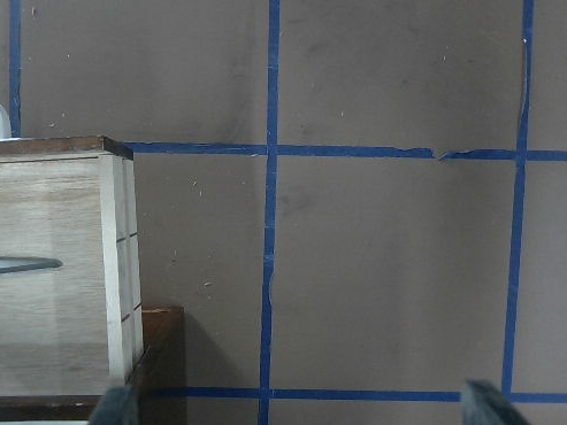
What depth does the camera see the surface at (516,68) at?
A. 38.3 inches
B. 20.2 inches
B
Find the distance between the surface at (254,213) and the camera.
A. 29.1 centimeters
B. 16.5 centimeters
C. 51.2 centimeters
C
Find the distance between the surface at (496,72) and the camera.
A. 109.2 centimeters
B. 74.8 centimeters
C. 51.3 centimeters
C
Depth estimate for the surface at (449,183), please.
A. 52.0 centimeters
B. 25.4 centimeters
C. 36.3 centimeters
A
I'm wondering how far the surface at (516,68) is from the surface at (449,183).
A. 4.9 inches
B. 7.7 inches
A
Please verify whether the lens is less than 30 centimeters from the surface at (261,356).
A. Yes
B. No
B
